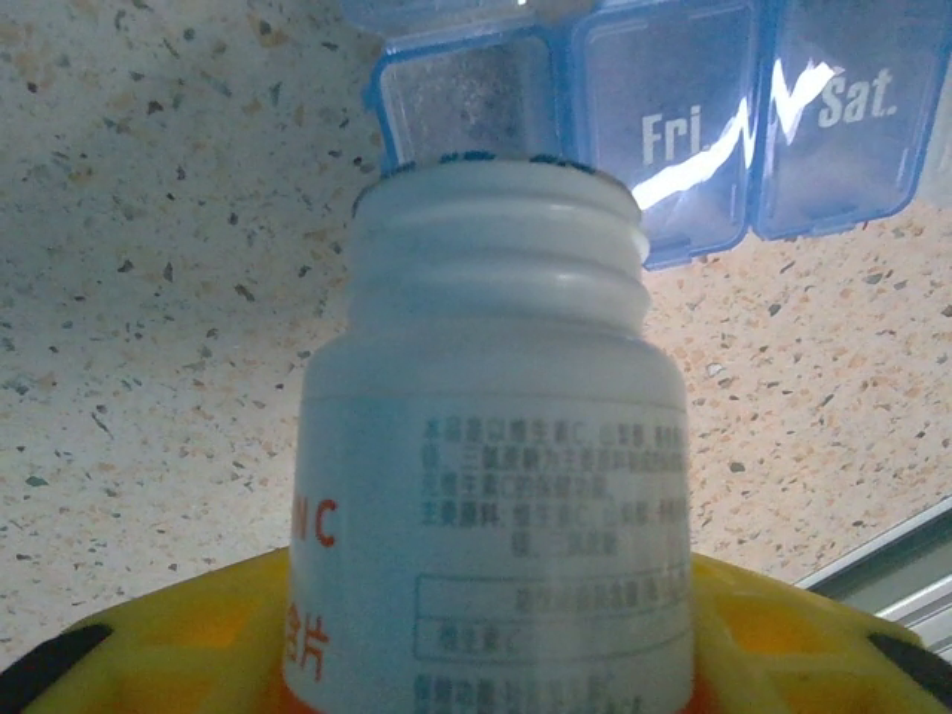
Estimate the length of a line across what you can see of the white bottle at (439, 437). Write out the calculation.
Actual size ≈ 4.5 cm
Edges: (299, 437), (683, 437)
Apparent size = 683 - 299 = 384 px
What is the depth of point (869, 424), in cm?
15.5
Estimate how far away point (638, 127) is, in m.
0.087
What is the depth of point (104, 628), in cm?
6.6
